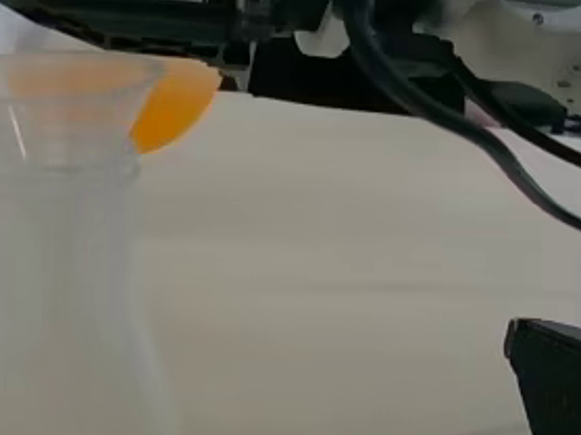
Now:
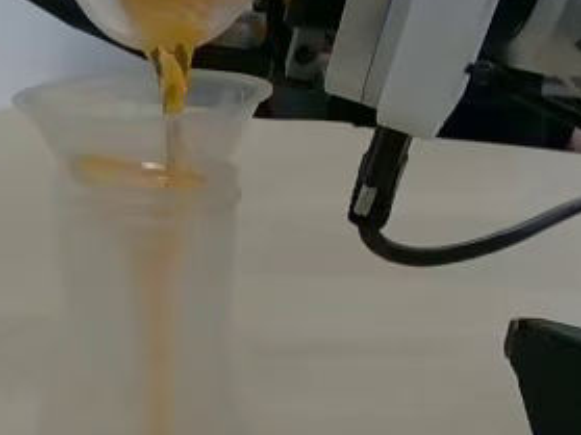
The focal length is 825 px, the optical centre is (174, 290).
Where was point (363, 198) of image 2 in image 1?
moved
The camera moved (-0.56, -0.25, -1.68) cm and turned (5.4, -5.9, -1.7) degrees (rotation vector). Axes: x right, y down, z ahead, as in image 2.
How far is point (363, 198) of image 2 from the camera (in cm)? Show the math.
Match in image 1: it moved, so can't triangulate
Depth ≈ 22.4 cm
